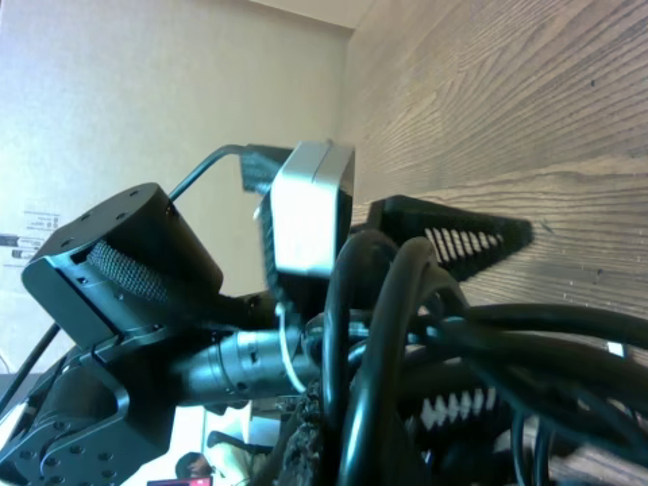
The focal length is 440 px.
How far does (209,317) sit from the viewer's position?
22.0 centimetres

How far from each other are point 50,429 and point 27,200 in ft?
2.617

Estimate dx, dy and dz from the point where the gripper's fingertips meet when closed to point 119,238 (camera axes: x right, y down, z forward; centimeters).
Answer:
(-9.4, -3.6, 9.9)

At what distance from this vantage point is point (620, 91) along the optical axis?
260 millimetres

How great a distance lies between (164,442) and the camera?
0.234 meters

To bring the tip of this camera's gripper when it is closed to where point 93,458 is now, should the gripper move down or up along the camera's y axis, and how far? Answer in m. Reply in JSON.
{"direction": "down", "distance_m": 0.074}

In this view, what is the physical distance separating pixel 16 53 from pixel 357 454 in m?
1.073

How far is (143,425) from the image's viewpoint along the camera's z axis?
22.7cm

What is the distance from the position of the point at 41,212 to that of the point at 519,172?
34.52 inches

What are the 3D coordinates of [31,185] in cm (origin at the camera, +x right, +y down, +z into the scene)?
(-55.4, -11.0, 87.5)

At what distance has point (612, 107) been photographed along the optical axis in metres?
0.264

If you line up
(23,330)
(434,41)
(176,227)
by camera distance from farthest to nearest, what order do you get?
(23,330) → (434,41) → (176,227)

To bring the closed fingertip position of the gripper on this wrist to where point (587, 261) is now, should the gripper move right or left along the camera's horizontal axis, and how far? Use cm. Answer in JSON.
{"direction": "right", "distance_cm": 16.6}

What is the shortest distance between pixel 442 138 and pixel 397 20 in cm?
28.9

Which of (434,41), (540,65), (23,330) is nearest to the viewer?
(540,65)

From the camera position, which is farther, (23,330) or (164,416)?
(23,330)

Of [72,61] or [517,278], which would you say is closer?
[517,278]

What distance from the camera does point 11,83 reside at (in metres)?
0.871

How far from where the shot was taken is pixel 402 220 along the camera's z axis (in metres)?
0.235

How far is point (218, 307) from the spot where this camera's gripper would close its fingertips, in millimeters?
140

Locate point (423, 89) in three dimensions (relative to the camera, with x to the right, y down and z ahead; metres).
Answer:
(0.129, -0.197, 0.553)

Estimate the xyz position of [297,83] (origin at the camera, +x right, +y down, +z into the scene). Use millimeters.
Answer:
(-56, -353, 970)

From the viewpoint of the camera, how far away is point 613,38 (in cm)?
26.7

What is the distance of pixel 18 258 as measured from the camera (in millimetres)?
873

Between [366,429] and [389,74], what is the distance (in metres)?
0.696

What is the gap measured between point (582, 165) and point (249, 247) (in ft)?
2.412
